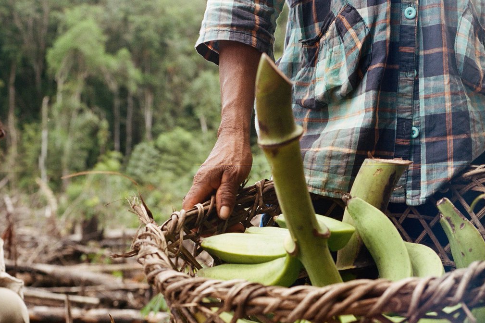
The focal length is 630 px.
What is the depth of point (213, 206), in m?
1.229
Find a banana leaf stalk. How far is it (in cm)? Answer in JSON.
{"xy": [290, 173], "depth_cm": 85.6}
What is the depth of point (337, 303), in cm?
79.1
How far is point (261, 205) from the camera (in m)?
1.302
